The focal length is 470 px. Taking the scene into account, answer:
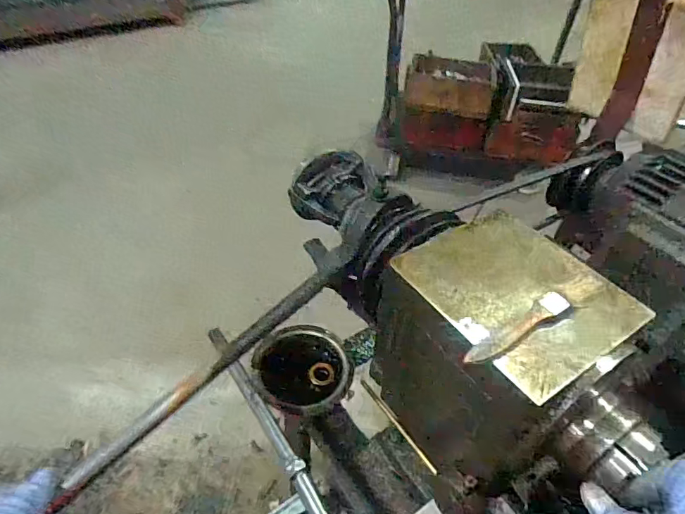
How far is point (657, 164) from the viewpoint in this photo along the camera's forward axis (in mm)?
599

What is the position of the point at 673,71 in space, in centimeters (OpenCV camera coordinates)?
(52.6, -29.5, 74.8)

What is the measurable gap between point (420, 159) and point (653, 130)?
146.2cm

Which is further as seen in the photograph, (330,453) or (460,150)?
(460,150)

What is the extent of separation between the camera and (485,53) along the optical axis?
2393mm

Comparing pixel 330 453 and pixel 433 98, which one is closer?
pixel 330 453

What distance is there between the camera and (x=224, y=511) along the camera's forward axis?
1.22 metres

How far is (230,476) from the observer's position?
126.2 cm

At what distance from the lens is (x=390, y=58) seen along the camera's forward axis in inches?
81.37

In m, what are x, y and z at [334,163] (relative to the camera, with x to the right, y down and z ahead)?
(-0.011, -0.119, 0.594)

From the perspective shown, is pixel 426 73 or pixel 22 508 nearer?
pixel 22 508

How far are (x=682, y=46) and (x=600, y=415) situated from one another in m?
0.63

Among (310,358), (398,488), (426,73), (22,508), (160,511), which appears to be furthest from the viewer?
(426,73)

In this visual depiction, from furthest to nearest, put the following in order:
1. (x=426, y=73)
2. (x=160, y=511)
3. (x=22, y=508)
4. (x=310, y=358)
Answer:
(x=426, y=73) → (x=160, y=511) → (x=310, y=358) → (x=22, y=508)

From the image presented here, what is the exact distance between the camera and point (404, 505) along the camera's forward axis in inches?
22.54

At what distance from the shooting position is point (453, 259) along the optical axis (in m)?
0.44

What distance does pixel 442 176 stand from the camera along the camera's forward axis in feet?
7.31

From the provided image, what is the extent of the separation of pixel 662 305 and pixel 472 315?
0.999 feet

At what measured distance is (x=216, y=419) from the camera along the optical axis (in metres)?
1.36

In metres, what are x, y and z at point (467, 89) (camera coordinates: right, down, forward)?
(0.555, -0.744, 2.083)

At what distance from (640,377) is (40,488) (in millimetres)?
623

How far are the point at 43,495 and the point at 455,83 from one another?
2.12 metres

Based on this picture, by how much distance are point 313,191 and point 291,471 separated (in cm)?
31.6
